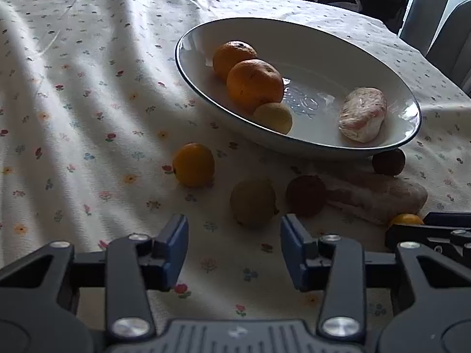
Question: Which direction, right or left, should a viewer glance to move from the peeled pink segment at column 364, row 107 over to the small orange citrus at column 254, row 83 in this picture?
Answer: Left.

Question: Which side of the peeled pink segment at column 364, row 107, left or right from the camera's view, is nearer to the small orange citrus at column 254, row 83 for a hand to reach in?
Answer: Left.

